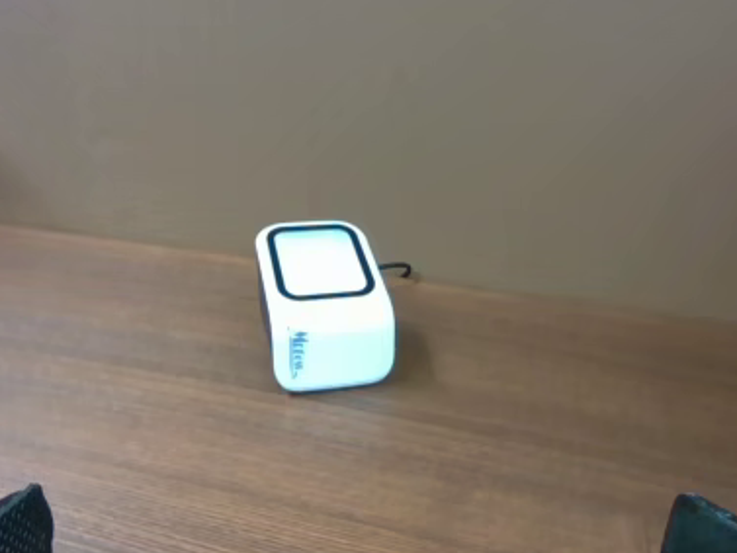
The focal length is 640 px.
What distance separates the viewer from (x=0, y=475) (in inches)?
14.24

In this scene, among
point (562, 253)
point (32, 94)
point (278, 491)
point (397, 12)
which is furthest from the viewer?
point (32, 94)

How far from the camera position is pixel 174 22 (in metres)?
0.599

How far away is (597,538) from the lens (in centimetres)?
34.2

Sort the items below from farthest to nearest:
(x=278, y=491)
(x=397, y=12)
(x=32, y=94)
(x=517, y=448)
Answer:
(x=32, y=94) → (x=397, y=12) → (x=517, y=448) → (x=278, y=491)

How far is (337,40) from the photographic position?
0.572 meters

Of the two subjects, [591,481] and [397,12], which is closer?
[591,481]

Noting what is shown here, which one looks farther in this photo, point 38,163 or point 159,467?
point 38,163

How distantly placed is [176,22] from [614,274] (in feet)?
1.566

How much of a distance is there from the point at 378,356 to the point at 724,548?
14.99 inches

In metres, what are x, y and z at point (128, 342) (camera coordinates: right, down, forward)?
(-0.195, 0.054, 0.508)

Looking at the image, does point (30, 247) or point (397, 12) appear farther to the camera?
point (30, 247)

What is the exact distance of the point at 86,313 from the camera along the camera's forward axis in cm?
55.1

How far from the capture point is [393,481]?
376 mm

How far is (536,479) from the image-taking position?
383 millimetres

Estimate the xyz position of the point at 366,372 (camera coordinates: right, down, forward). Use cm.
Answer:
(-0.1, 6.9, 45.9)

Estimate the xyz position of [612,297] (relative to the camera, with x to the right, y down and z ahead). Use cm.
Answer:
(23.5, 2.1, 61.2)

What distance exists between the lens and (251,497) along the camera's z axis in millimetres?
358

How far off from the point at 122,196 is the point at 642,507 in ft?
1.911

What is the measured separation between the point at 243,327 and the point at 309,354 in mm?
121

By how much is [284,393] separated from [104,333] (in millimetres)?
175

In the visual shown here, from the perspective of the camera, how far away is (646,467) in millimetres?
398

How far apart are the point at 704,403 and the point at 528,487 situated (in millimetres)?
181
